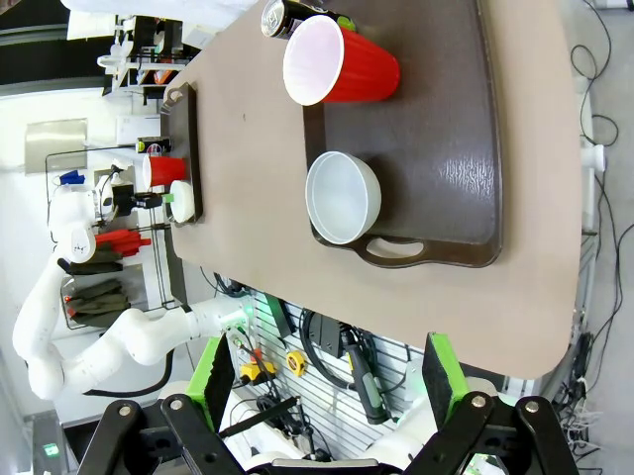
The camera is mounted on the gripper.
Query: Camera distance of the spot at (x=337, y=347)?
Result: approx. 0.774 m
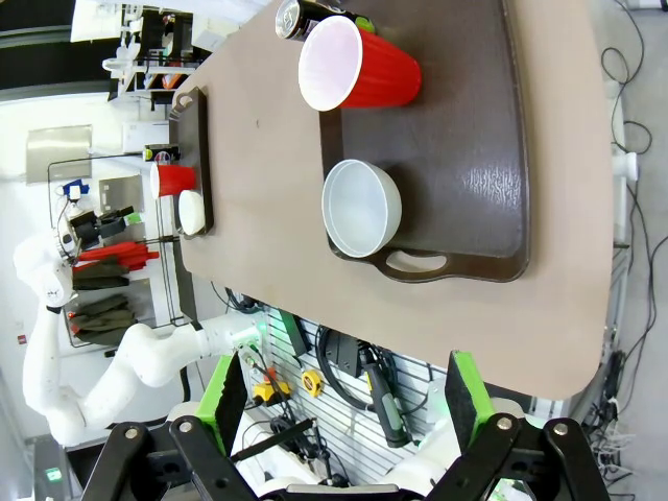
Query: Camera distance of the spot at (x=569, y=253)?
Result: approx. 0.300 m
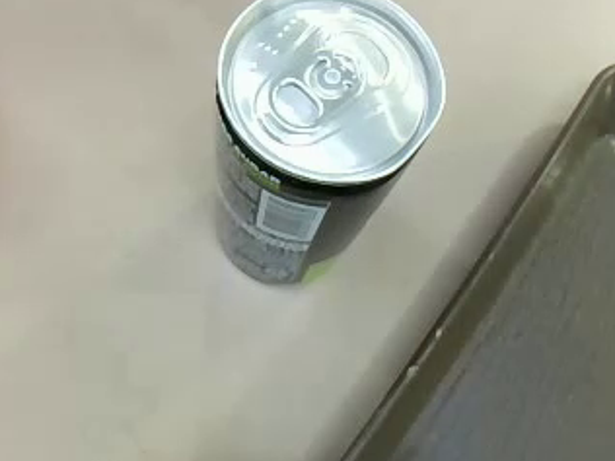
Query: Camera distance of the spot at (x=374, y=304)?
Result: approx. 0.260 m
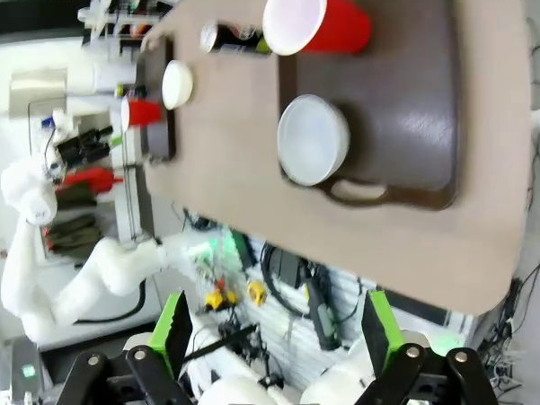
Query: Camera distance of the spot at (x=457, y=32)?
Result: approx. 0.278 m
